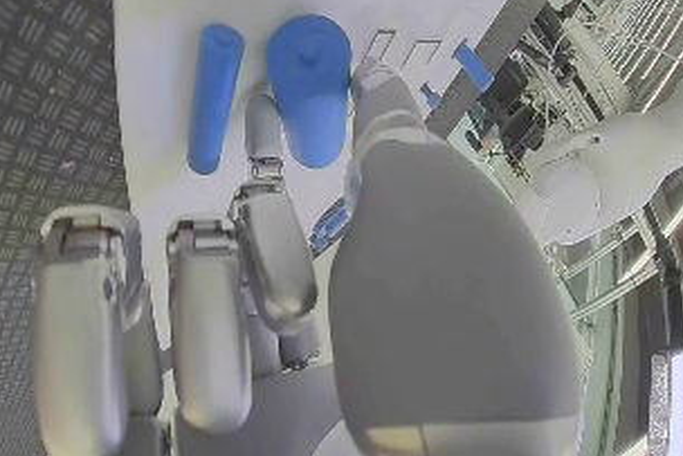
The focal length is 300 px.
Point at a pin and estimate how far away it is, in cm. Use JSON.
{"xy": [214, 95], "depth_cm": 9.7}
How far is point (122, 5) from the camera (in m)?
0.069
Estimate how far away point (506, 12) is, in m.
0.343
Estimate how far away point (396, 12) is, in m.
0.167
